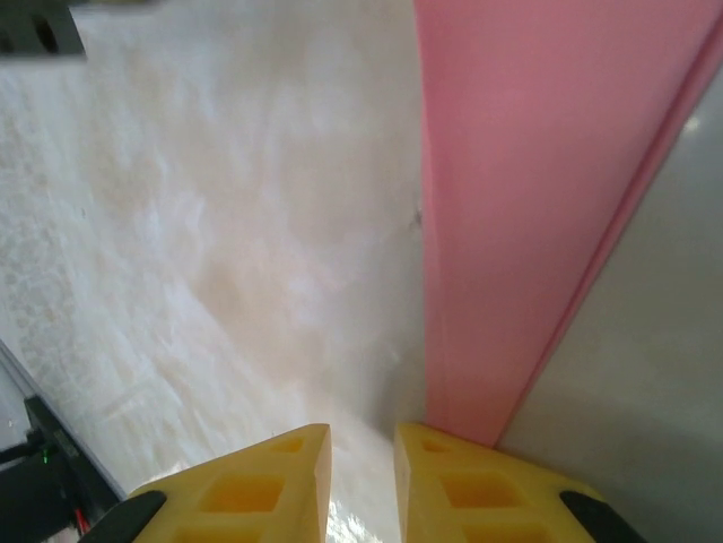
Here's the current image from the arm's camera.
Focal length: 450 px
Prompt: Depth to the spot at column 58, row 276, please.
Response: Somewhere near 247 mm.

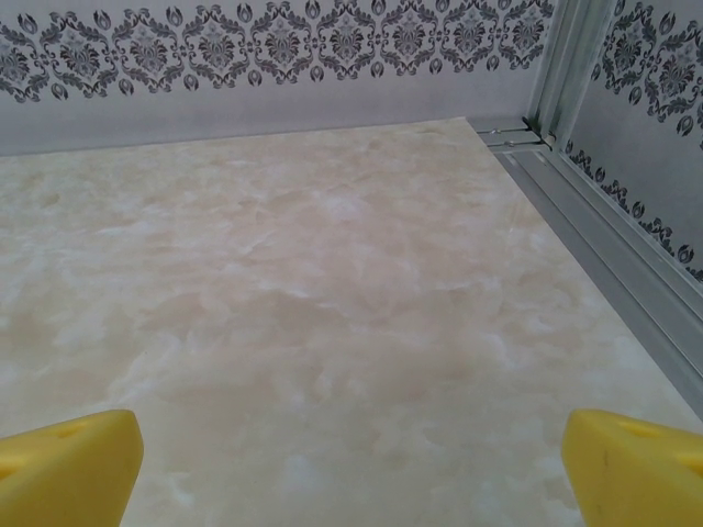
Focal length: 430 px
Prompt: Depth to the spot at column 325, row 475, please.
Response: Somewhere near 182 mm.

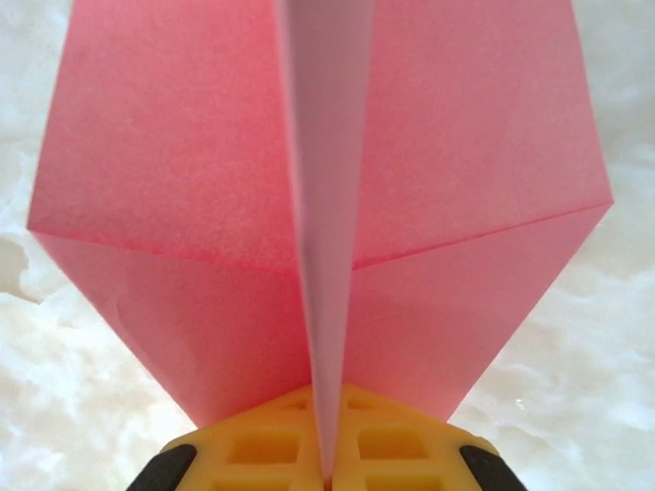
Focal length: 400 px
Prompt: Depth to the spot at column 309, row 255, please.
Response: Somewhere near 86 mm.

